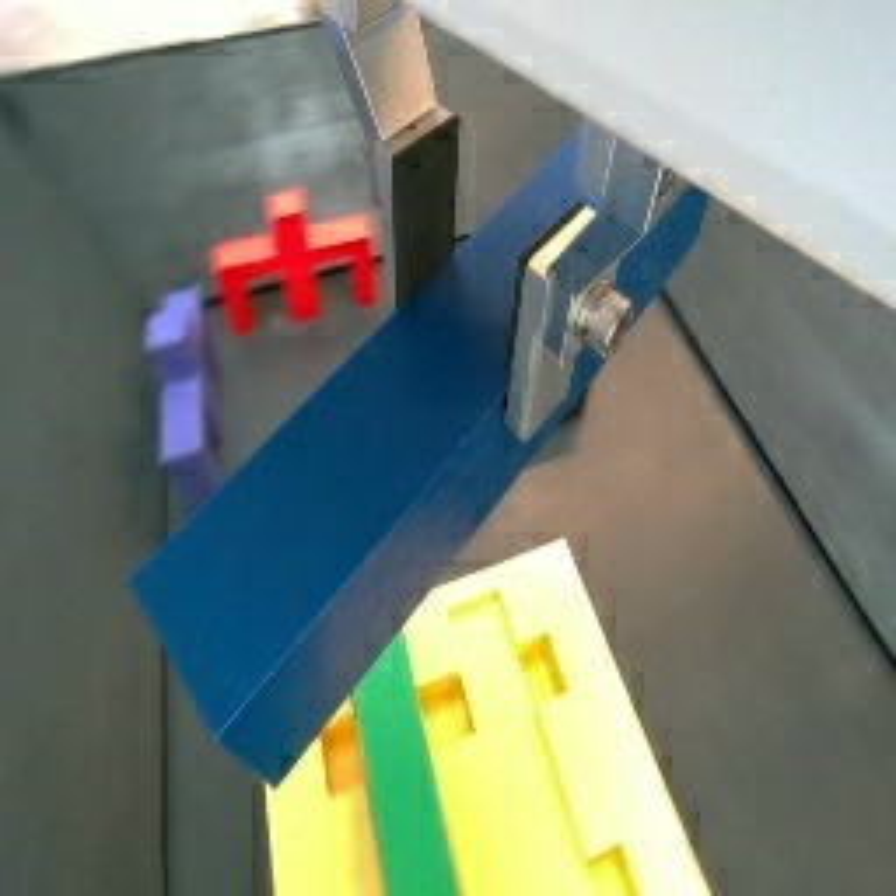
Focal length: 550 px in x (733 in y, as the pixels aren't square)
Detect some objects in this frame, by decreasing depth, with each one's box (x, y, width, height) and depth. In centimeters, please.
1. red puzzle piece: [210, 189, 164, 143]; 54.2 cm
2. purple puzzle piece: [144, 290, 62, 95]; 44.3 cm
3. purple puzzle piece: [161, 374, 63, 137]; 43.2 cm
4. green block: [354, 637, 104, 259]; 28.7 cm

